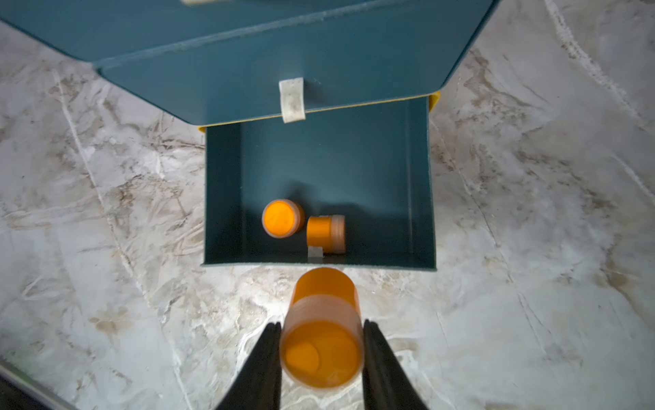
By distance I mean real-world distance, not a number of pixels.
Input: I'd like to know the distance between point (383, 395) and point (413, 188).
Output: Approx. 18.2 centimeters.
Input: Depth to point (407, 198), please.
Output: Approx. 22.4 centimeters.
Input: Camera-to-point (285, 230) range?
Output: Approx. 21.0 centimeters.
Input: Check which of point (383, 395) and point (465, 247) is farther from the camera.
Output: Point (465, 247).
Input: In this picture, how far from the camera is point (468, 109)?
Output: Approx. 22.3 centimeters.
